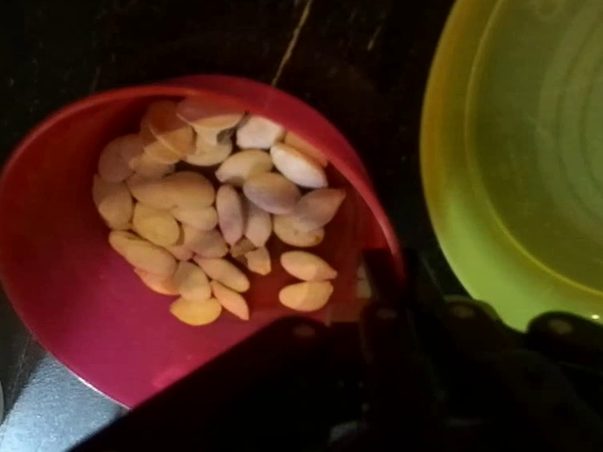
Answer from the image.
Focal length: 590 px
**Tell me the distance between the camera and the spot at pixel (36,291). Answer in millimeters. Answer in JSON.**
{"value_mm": 187}

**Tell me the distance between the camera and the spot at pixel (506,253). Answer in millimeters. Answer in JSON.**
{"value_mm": 206}

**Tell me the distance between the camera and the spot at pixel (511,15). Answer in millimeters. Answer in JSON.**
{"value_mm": 164}

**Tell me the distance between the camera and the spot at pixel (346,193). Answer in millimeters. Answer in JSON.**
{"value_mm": 194}

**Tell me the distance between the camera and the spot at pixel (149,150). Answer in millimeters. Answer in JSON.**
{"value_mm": 187}

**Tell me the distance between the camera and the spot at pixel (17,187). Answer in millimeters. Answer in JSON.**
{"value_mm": 168}

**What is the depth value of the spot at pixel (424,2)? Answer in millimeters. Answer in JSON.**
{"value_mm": 167}

